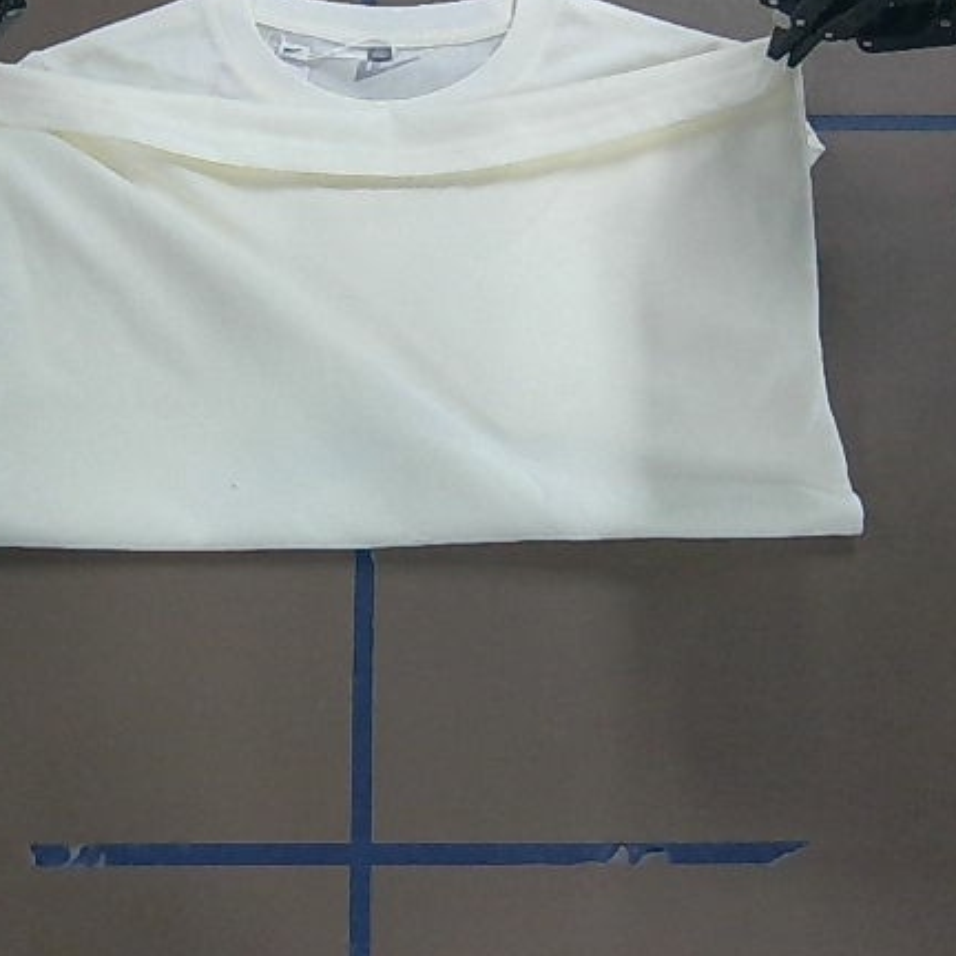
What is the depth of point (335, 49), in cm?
90.7
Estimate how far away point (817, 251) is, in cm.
83.9
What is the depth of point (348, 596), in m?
0.80
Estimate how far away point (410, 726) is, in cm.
78.0
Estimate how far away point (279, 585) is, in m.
0.80
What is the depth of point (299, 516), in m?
0.80
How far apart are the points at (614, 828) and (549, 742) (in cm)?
5.1
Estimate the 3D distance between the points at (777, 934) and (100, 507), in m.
0.40
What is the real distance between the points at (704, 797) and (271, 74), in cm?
46.2
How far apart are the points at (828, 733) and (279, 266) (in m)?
0.38
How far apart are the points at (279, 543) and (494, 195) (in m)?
0.23
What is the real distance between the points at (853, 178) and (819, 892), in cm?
38.9
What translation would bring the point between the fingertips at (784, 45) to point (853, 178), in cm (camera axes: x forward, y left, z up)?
7.1, -5.7, -6.4
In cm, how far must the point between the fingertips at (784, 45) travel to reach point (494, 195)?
17.6
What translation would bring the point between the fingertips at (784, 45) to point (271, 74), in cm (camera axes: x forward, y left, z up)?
8.3, 27.9, -0.3
